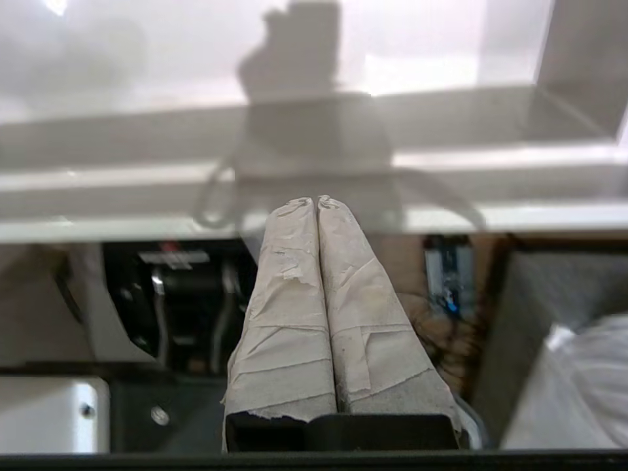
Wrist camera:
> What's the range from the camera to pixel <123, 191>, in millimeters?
332 mm.
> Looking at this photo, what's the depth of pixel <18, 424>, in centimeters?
28.0 cm.
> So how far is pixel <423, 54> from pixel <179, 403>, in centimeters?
39.3 cm.
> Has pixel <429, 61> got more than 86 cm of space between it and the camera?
No.
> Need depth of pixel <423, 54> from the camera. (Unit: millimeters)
421 mm.
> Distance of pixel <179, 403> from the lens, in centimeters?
33.5 cm.
